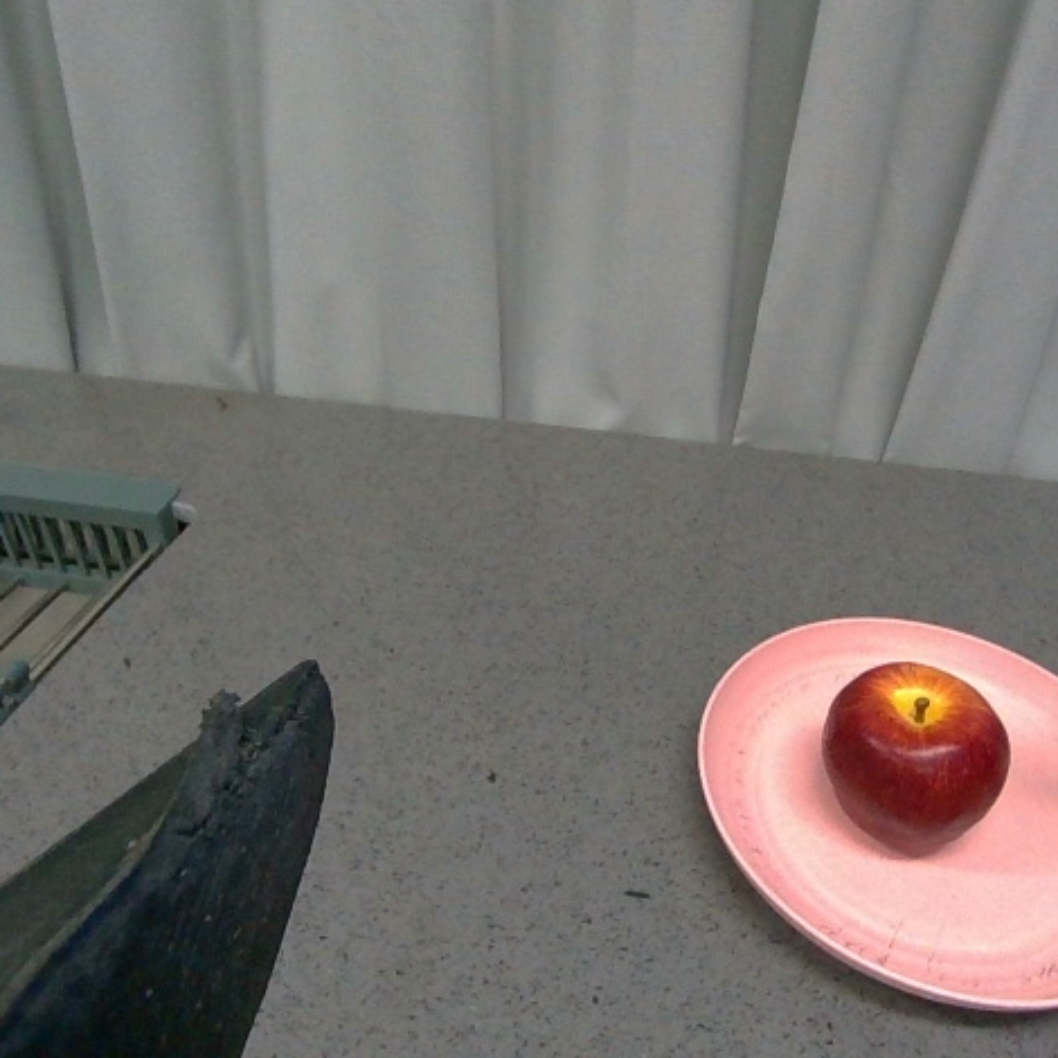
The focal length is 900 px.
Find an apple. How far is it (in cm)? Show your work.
Location: (915, 743)
Edge pixels: (844, 686), (978, 819)
Span in pixels = √((978 - 844)² + (819 - 686)²) = 189 px
Real span ≈ 8.0 cm
Distance from the camera = focal length · real span / span in pixels = 900 · 8.0 / 189 = 38.1 cm
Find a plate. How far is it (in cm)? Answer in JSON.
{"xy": [1005, 921], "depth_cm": 39.4}
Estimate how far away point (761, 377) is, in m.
0.724
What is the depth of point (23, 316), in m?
0.809
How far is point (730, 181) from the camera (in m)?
0.651
